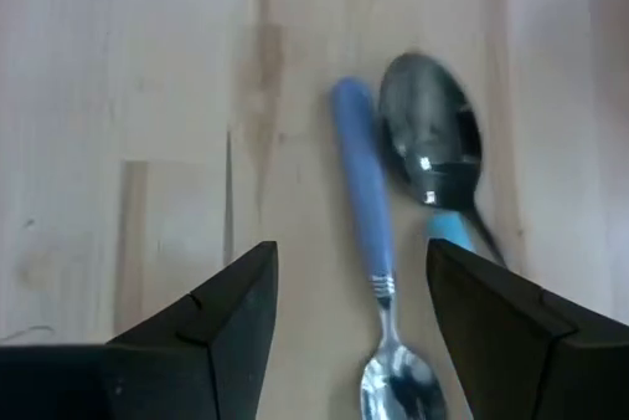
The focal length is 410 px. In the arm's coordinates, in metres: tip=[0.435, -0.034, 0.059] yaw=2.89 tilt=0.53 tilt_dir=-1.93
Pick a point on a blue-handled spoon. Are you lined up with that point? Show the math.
Blue-handled spoon: pixel (362, 235)
Going straight down, the gripper lands at: (339, 260)
Gap right in the image ≈ 0.010 m
Gap up in the image ≈ 0.011 m
Image right, in the arm's axes = (cos(yaw), sin(yaw)) = (cos(2.89), sin(2.89)) = (-0.969, 0.249)
Image up, in the arm's axes = (-sin(yaw), cos(yaw)) = (-0.249, -0.969)
Move = gap right × image right + gap up × image up = 0.010 × (-0.969, 0.249) + 0.011 × (-0.249, -0.969) = (-0.012, -0.008) m
Target = tip + move = (0.435, -0.034) + (-0.012, -0.008) = (0.423, -0.042) m
Length of the move = √((-0.012)² + (-0.008)²) = 0.014 m
Lined up (within 0.02 m)? 0.014 < 0.02, so yes
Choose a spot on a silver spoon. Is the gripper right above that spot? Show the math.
Silver spoon: pixel (431, 148)
Going straight down, the gripper lands at: (339, 260)
Gap right in the image ≈ 0.038 m
Gap up in the image ≈ 0.047 m
Image right, in the arm's axes = (cos(yaw), sin(yaw)) = (cos(2.89), sin(2.89)) = (-0.969, 0.249)
Image up, in the arm's axes = (-sin(yaw), cos(yaw)) = (-0.249, -0.969)
Move = gap right × image right + gap up × image up = 0.038 × (-0.969, 0.249) + 0.047 × (-0.249, -0.969) = (-0.049, -0.036) m
Target = tip + move = (0.435, -0.034) + (-0.049, -0.036) = (0.386, -0.070) m
Length of the move = √((-0.049)² + (-0.036)²) = 0.061 m
Lined up (within 0.02 m)? 0.061 ≥ 0.02, so no
